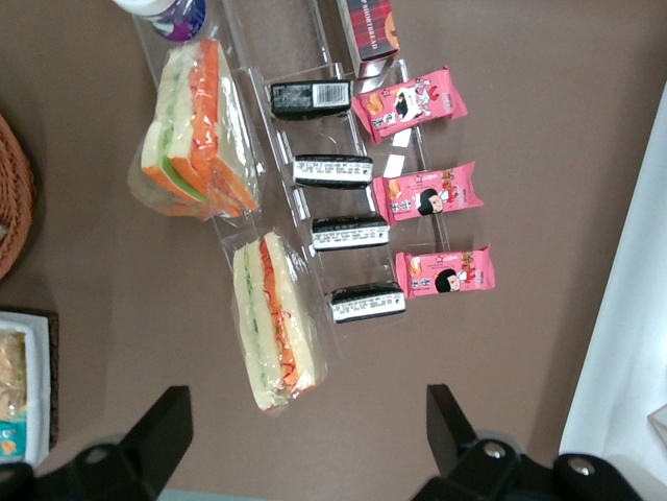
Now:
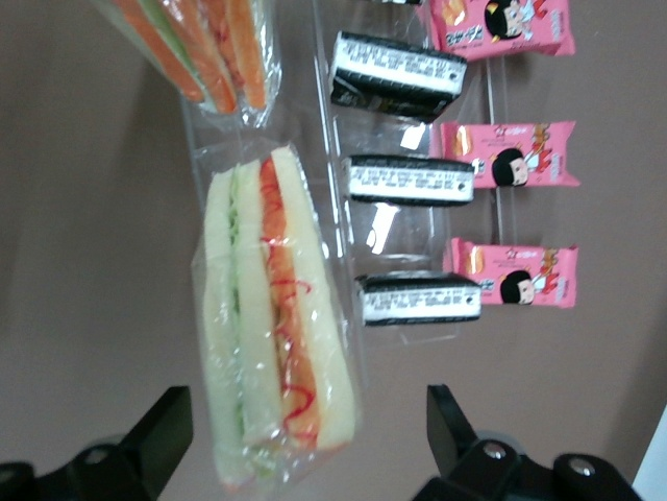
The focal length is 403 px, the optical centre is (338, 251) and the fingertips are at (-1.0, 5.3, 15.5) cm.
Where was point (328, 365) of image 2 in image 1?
[301, 352]
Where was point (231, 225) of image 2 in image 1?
[248, 283]
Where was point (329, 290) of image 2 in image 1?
[301, 313]
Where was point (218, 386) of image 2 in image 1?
[252, 367]
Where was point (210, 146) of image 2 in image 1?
[229, 236]
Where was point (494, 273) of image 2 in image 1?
[429, 274]
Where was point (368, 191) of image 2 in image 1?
[324, 246]
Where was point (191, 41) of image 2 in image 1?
[210, 195]
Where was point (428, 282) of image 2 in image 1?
[370, 293]
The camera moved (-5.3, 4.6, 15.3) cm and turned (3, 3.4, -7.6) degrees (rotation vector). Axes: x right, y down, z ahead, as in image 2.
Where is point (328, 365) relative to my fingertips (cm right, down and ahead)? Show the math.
In image 1: (301, 352)
Lens distortion: small
Corrected for the turn = (301, 352) rotated by (-3, -3.4, 7.6) degrees = (261, 368)
Shift in x = 261 - 328 = -67 px
Pixels from centre = 261 - 338 = -77 px
Depth = (focal length · move right - pixels from centre · move ahead) / shift = (403 · (-5.3) - (-77) · 15.3) / (-67) = (-2135.9 - (-1178.1)) / (-67) = -957.8 / (-67) = 14.3 cm
Right of the camera = (x - centre x) · depth / focal length = (328 - 338) · 14.3 / 403 = -0.4 cm
Down from the camera = (y - centre y) · depth / focal length = (365 - 251) · 14.3 / 403 = 4.0 cm
From the fingertips = (right, down, depth) - fingertips = (-0.4, 4.0, 14.3) - (-1.0, 5.3, 15.5) = (0.6, -1.3, -1.2) cm
Would closing now pinch that exact spot? maybe
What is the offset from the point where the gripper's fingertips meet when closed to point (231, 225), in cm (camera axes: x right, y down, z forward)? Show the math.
In image 1: (248, 283)
Lens distortion: small
Corrected for the turn = (248, 283) rotated by (-3, -3.4, 7.6) degrees = (217, 291)
Shift in y = 291 - 225 = 66 px
Pixels from centre = 291 - 251 = 40 px
Depth = (focal length · move down - pixels from centre · move ahead) / shift = (403 · 4.6 - 40 · 15.3) / 66 = (1853.8 - 612) / 66 = 1241.8 / 66 = 18.8 cm
Right of the camera = (x - centre x) · depth / focal length = (231 - 338) · 18.8 / 403 = -5.0 cm
Down from the camera = (y - centre y) · depth / focal length = (225 - 251) · 18.8 / 403 = -1.2 cm
From the fingertips = (right, down, depth) - fingertips = (-5.0, -1.2, 18.8) - (-1.0, 5.3, 15.5) = (-4.0, -6.5, 3.3) cm
Would closing now pinch that exact spot? no
